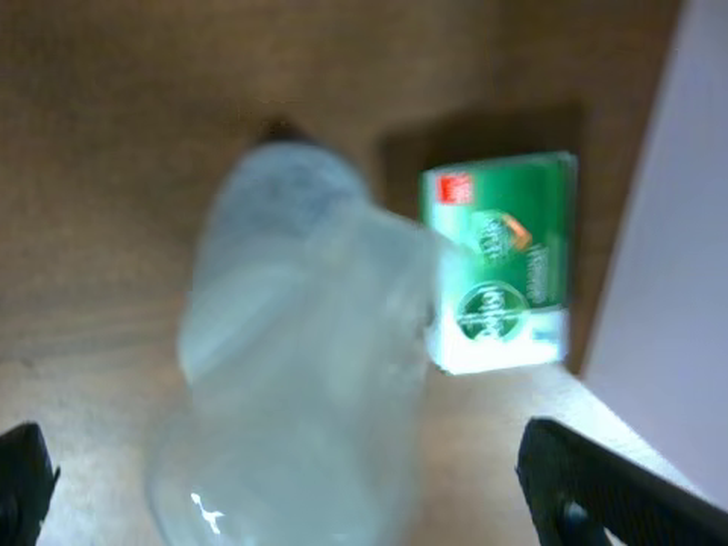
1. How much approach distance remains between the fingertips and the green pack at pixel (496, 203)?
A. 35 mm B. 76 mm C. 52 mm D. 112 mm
D
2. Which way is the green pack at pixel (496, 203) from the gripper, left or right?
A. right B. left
A
